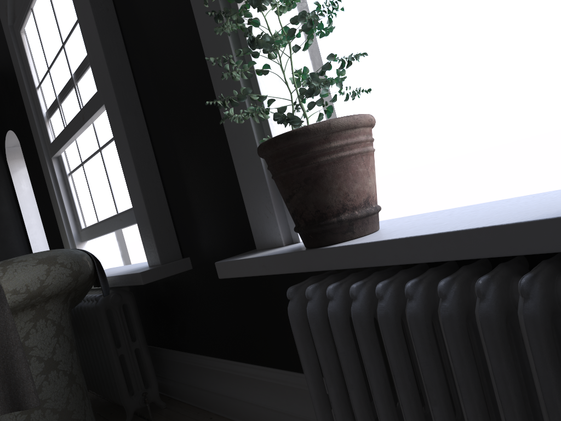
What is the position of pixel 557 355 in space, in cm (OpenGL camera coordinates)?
(51, -25, -89)

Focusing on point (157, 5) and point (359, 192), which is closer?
point (359, 192)

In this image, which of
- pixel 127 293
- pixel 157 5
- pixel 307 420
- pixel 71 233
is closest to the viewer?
pixel 307 420

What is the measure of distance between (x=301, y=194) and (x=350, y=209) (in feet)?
0.48

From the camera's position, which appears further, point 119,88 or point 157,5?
point 119,88

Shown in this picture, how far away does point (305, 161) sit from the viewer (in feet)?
4.46

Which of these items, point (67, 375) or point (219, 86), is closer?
point (219, 86)

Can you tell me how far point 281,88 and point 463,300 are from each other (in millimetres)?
1191

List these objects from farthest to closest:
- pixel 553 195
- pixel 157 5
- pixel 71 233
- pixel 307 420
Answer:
pixel 71 233
pixel 157 5
pixel 307 420
pixel 553 195

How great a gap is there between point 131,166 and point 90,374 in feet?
5.41

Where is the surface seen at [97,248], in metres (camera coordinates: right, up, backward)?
(-1.57, -0.24, -4.17)

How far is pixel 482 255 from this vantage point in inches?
40.1

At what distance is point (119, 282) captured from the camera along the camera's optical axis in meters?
2.77

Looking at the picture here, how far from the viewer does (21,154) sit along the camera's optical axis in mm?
5779

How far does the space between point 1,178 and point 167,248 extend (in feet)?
13.4

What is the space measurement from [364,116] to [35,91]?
3.37 m

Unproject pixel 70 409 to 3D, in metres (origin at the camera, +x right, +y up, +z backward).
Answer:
(-0.95, -0.86, -2.21)

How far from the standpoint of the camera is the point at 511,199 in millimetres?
1351

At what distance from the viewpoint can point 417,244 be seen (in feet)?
3.74

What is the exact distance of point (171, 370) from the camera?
10.5 ft

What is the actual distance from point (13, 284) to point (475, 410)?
1688 mm

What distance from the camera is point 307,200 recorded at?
1.40m

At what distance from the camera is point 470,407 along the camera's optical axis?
1.02 m
